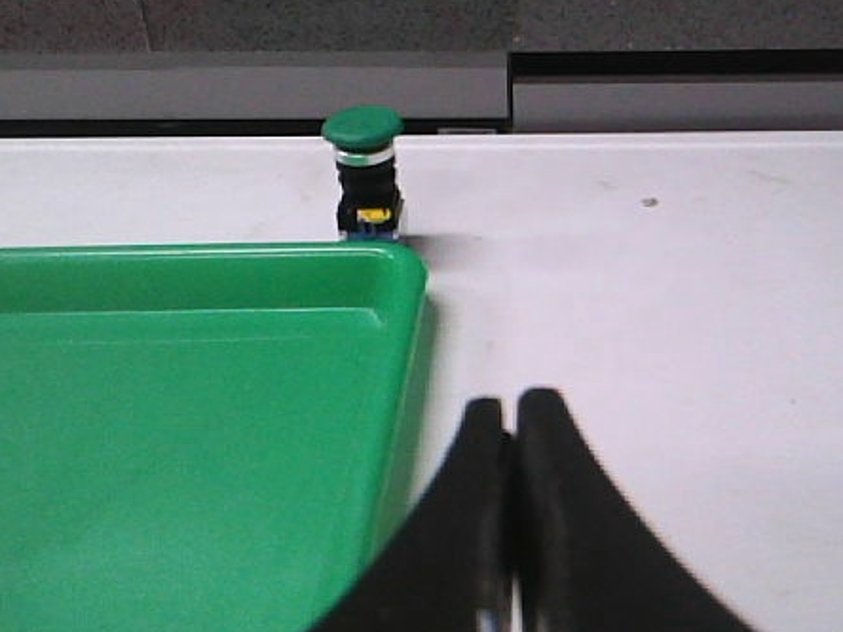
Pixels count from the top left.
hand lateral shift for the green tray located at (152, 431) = Left: 145 mm.
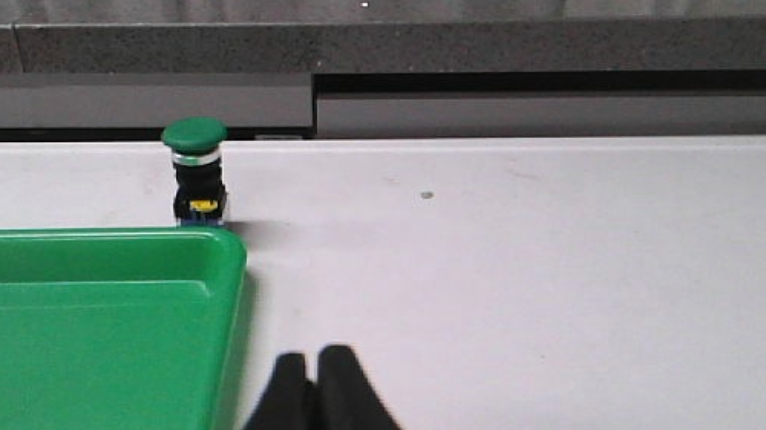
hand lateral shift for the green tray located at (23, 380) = Left: 145 mm.
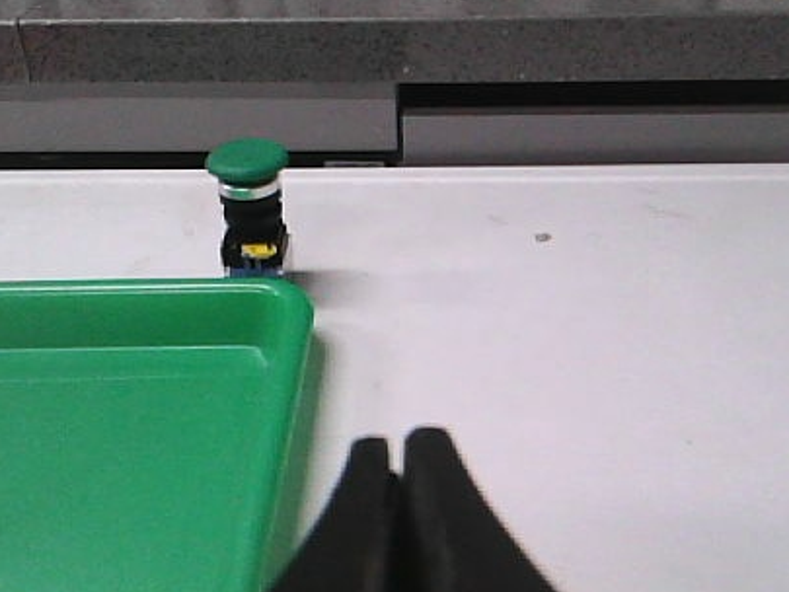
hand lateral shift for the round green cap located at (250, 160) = Left: 71 mm.
